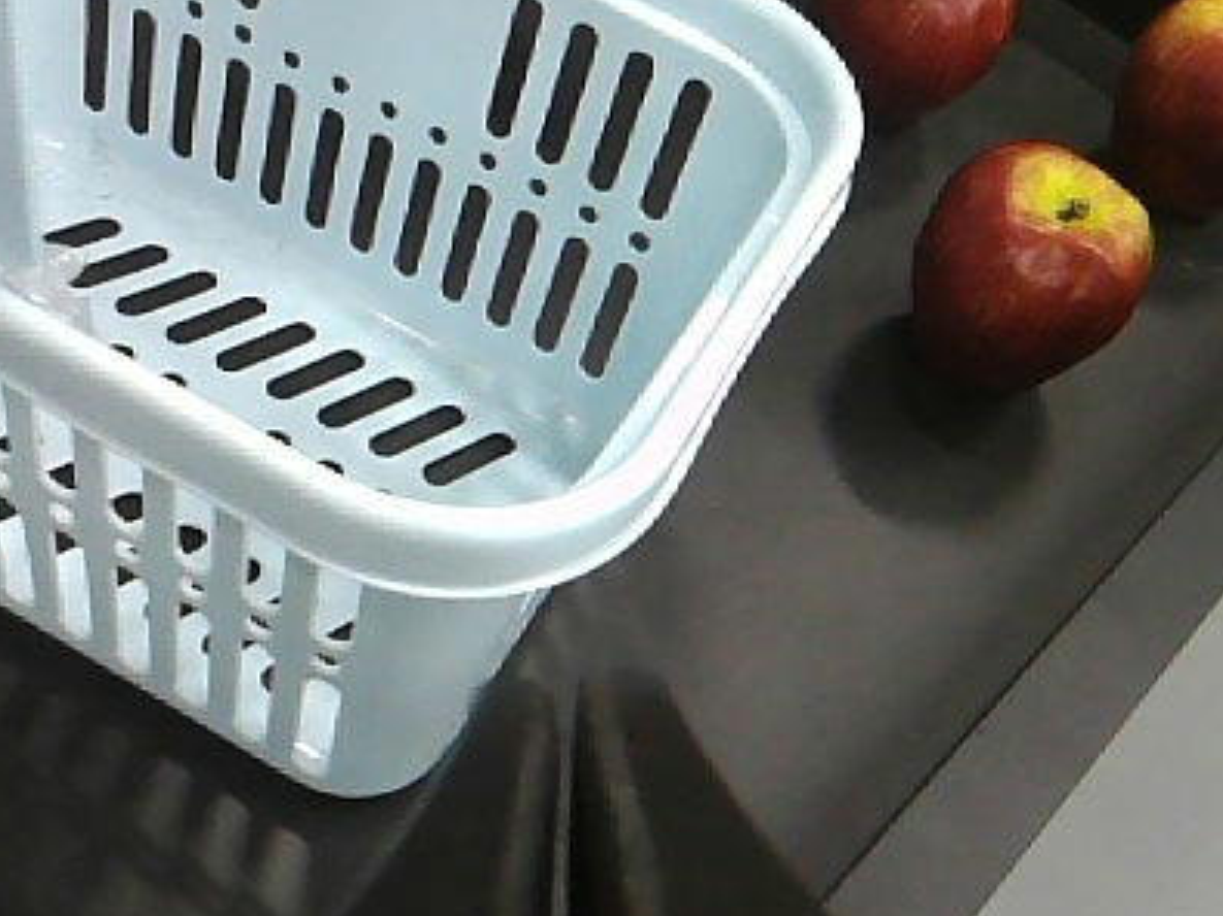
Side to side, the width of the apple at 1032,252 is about 2.7 inches.
